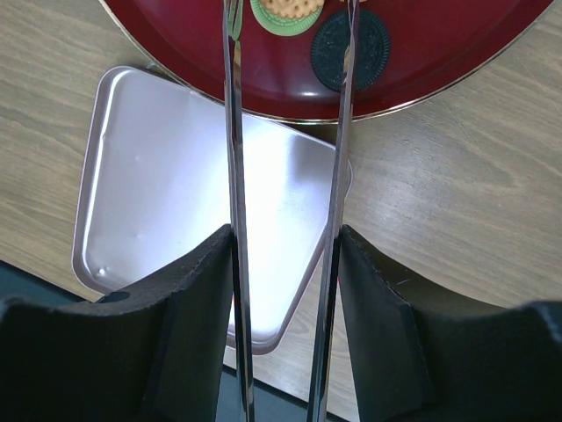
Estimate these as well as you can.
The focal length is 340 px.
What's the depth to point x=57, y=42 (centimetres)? 23.7 centimetres
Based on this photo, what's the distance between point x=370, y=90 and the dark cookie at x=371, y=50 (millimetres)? 22 millimetres
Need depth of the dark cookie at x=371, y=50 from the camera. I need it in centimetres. 19.4 centimetres
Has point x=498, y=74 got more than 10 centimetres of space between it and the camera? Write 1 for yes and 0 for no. 1
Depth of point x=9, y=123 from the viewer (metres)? 0.260 metres
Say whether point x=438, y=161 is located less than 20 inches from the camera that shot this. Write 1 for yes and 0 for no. 1
